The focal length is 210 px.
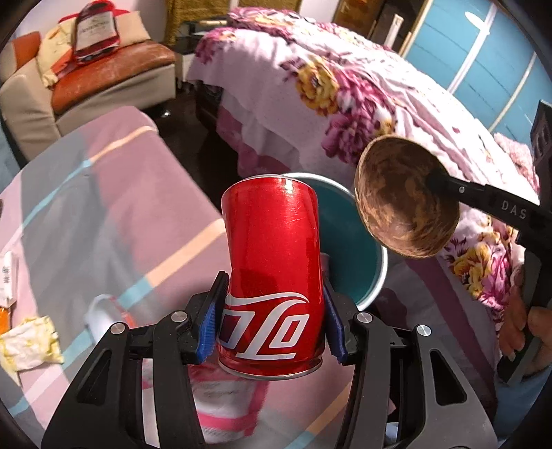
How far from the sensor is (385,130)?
11.47 inches

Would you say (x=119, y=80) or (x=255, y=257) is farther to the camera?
(x=119, y=80)

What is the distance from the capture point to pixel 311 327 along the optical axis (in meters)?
0.08

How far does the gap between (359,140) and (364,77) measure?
166 mm

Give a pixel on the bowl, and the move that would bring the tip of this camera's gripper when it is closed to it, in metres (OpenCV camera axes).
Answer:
(404, 200), offset (0.124, -0.057, 0.037)

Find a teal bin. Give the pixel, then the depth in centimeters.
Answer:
(348,242), 38.7 centimeters

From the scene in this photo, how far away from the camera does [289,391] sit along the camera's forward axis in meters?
0.14

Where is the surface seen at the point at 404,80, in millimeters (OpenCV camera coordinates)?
(330, -353, 352)

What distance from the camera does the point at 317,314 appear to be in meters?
0.08

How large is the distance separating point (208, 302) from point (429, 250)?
16.6 centimetres

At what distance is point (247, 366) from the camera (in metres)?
0.07

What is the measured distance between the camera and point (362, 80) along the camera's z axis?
324mm

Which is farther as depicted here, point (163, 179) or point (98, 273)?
point (163, 179)

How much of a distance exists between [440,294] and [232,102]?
2.331 ft

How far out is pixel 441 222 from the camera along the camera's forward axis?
143mm

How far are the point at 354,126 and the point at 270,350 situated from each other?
357 millimetres

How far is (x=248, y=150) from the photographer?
0.55m

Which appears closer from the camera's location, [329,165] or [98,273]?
[98,273]

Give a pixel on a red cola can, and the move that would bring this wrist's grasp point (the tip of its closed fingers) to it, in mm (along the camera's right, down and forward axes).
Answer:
(273, 273), offset (1, -15, -47)

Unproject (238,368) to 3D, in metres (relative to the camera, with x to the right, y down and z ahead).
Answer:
(-0.013, 0.060, 0.073)
